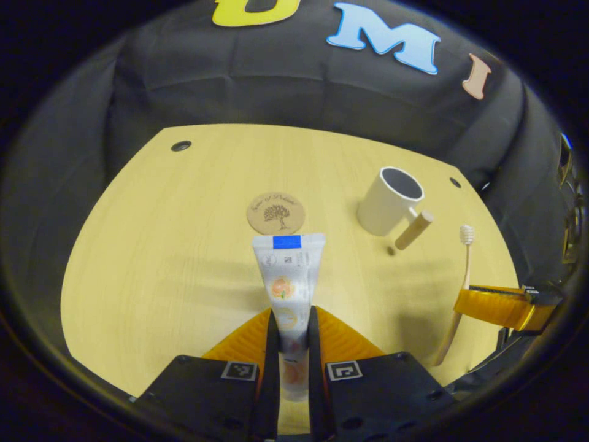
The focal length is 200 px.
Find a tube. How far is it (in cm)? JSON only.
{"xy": [286, 253], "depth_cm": 9.4}
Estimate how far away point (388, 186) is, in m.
0.28
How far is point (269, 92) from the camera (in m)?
0.57
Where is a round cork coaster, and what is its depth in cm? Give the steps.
Position in the image: (275, 210)
Edge pixels: (246, 213), (304, 213)
Size in the image = 304 - 246 = 58 px
True size: about 10.7 cm
Depth = focal length * true size / size in the image = 200 * 10.7 / 58 = 36.9 cm
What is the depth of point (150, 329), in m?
0.19
